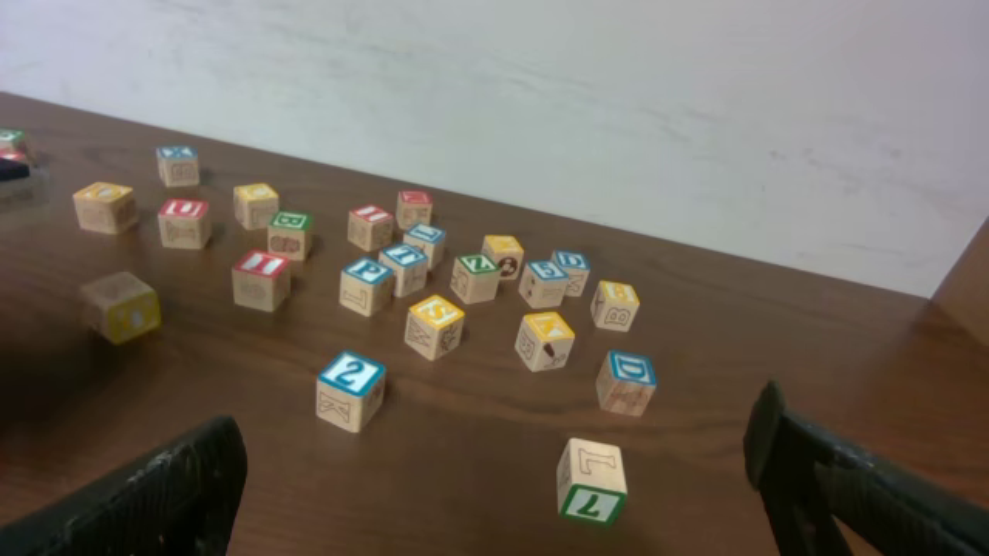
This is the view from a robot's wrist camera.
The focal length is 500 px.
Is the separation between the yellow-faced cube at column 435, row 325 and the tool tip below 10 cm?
No.
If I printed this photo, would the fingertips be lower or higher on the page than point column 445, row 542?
Higher.
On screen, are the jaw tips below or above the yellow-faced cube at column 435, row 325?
Below.
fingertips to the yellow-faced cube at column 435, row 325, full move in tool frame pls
Left: 3.9 cm / down: 10.2 cm / forward: 22.6 cm.
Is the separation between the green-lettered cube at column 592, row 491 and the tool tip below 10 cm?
No.
